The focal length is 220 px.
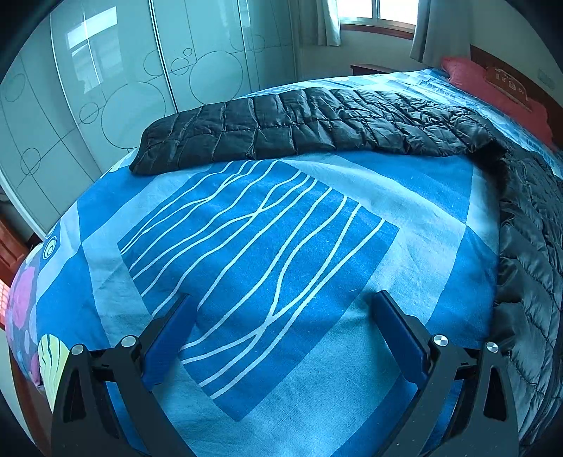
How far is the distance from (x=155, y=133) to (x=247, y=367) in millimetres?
255

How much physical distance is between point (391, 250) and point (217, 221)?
11.0 cm

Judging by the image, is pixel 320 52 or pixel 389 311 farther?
pixel 320 52

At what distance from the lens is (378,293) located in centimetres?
9.6

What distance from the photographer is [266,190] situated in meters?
0.15

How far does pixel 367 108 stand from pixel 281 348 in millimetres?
266

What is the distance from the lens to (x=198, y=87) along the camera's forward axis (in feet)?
4.20

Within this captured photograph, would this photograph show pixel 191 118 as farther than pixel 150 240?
Yes

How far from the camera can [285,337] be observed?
9.2 cm

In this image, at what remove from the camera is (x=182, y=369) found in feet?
0.27

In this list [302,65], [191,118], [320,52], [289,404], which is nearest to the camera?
[289,404]

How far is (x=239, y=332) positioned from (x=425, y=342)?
8.3 centimetres

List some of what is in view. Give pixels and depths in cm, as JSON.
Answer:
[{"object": "black puffer jacket", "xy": [317, 123], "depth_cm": 19.4}, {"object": "blue bedsheet", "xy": [282, 246], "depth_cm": 12.3}]

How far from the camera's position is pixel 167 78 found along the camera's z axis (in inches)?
41.76

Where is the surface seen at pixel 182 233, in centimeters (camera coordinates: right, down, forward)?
(-6.8, -0.1, 13.4)

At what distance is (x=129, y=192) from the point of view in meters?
0.17

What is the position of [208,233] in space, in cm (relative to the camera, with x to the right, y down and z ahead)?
(-4.8, -0.1, 13.3)

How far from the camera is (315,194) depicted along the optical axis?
14.6cm
